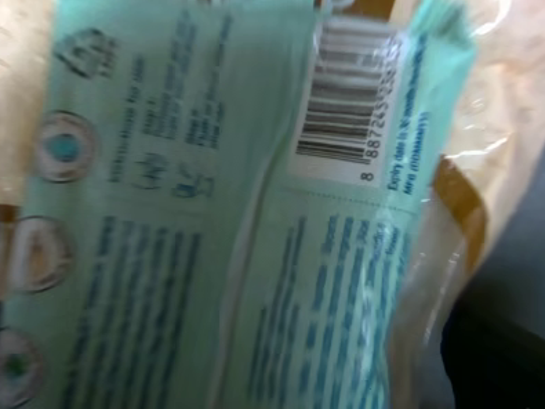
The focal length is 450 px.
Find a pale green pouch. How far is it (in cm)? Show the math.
Position in the image: (242, 137)
Endpoints: (35, 169), (412, 238)
Size in the image = √((412 - 35)² + (238 - 169)²) = 383 px
True size ≈ 6.7 cm
Depth = focal length × true size / size in the image = 450 × 6.7 / 383 = 7.9 cm
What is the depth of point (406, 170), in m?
0.075
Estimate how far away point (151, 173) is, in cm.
8.0
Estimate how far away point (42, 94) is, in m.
0.088
